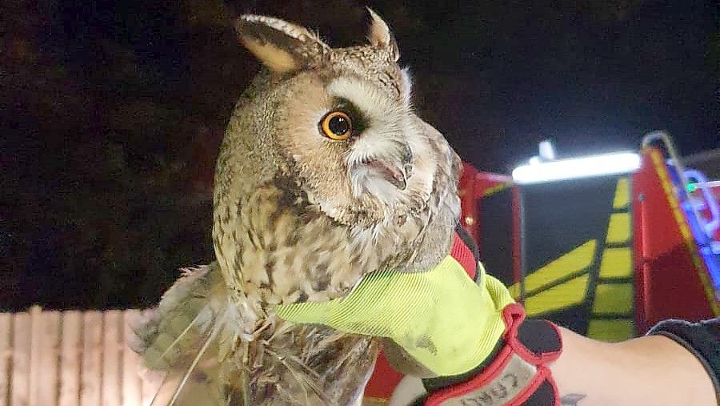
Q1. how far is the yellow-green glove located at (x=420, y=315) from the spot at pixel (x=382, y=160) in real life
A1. 3.8 inches

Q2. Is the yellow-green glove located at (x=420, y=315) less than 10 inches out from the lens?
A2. no

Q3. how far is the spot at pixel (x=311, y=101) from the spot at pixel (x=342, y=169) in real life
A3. 1.5 inches

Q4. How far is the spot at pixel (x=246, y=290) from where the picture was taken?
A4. 18.6 inches

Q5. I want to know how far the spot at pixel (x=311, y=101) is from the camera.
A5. 17.0 inches

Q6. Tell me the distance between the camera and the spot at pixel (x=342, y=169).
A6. 17.4 inches

